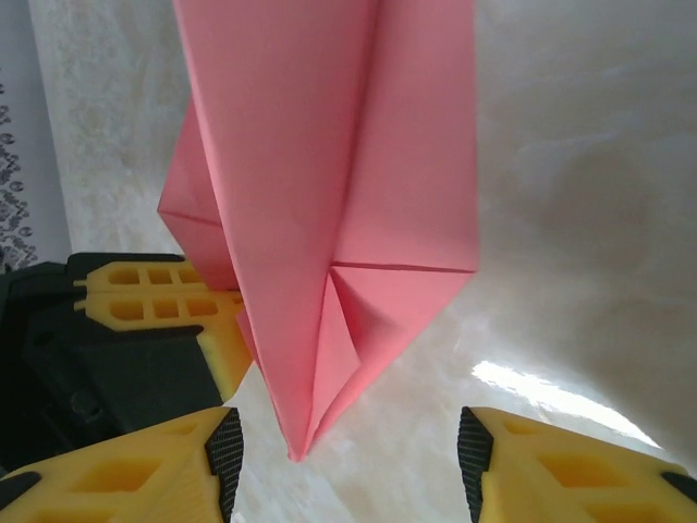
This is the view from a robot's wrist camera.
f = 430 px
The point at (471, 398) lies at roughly 4.9 in from the camera.
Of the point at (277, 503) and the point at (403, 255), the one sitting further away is the point at (277, 503).
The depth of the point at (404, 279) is 5.3 in.
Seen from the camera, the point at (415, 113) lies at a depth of 4.8 in.
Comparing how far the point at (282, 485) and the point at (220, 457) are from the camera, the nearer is the point at (220, 457).
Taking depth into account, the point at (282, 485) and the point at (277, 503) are 0.7 in apart.
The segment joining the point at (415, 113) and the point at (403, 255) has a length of 1.7 in.
